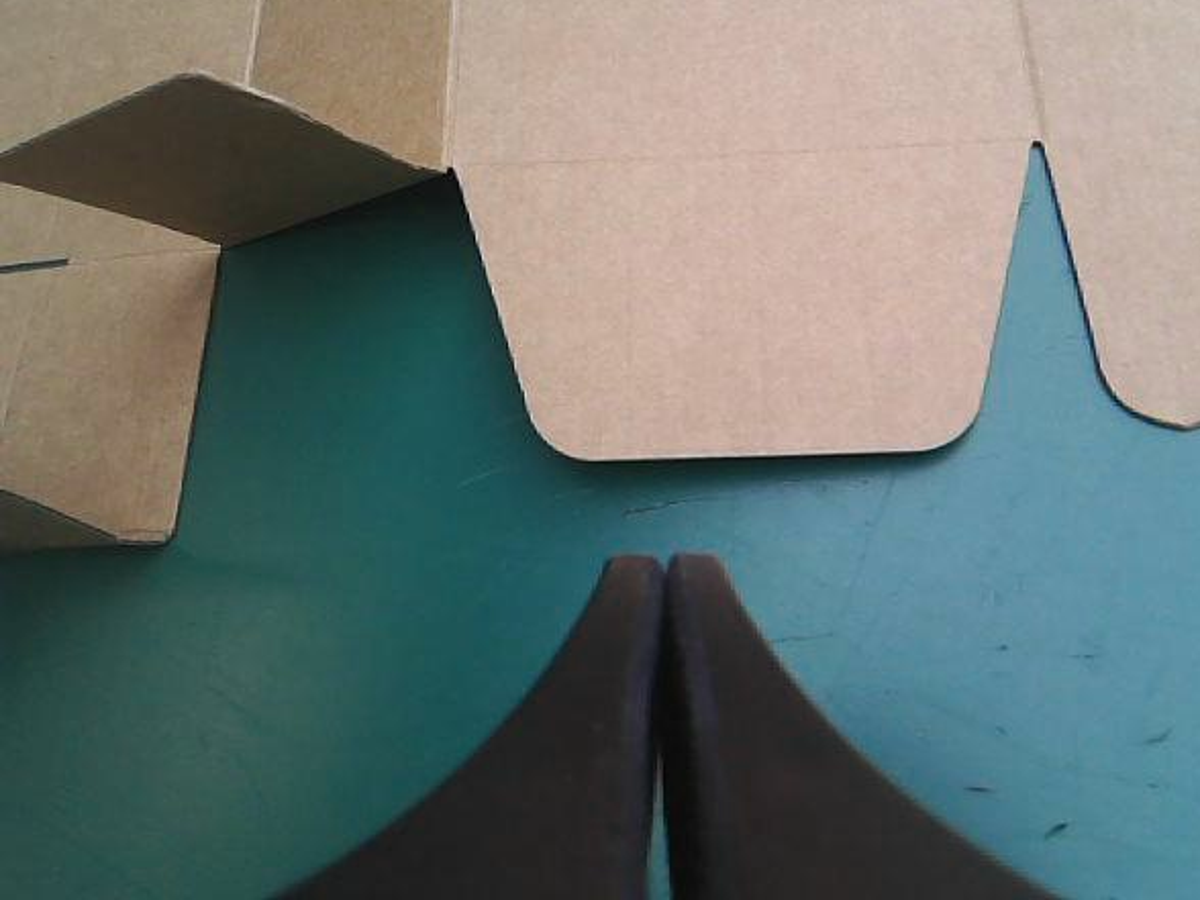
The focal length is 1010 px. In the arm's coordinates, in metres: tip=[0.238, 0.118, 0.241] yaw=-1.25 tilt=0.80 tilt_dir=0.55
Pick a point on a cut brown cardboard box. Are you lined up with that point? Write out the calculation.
Cut brown cardboard box: at (737, 143)
Where the gripper would land, going straight down: (784, 727)
Offset right in the picture ≈ -0.008 m
Offset up in the picture ≈ 0.179 m
Picture right, in the arm's axes = (cos(yaw), sin(yaw)) = (cos(-1.25), sin(-1.25)) = (0.315, -0.949)
Picture up, in the arm's axes = (-sin(yaw), cos(yaw)) = (0.949, 0.315)
Move = offset right * picture right + offset up * picture up = -0.008 * (0.315, -0.949) + 0.179 * (0.949, 0.315) = (0.167, 0.064) m
Target = tip + move = (0.238, 0.118) + (0.167, 0.064) = (0.405, 0.182) m
Length of the move = sqrt(0.167^2 + 0.064^2) = 0.179 m
Lined up (within 0.02 m)? 0.179 >= 0.02, so no
